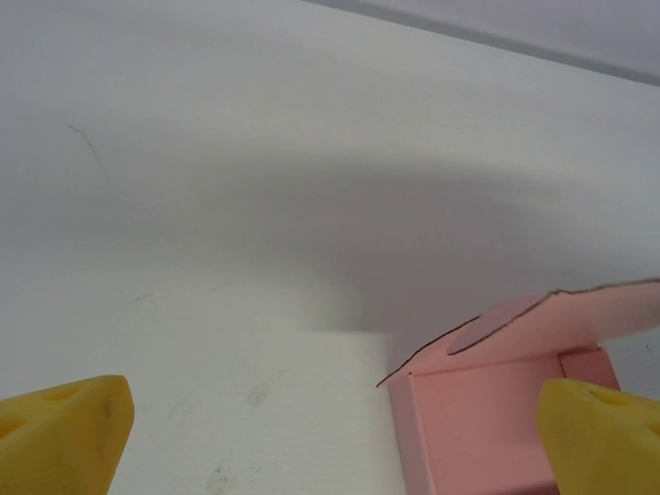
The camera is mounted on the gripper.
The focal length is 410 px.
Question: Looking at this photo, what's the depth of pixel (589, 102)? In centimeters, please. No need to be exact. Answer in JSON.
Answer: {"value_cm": 46}

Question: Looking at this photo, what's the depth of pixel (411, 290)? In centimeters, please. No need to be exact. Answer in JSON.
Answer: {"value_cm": 32}

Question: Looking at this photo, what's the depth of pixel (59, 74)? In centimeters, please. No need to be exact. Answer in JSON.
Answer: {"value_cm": 31}

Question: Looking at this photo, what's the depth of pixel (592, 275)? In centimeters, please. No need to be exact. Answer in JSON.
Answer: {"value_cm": 37}

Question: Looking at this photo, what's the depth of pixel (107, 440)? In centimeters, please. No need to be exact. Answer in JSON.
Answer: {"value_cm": 9}

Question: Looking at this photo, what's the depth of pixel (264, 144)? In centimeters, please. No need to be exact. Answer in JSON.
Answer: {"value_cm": 34}

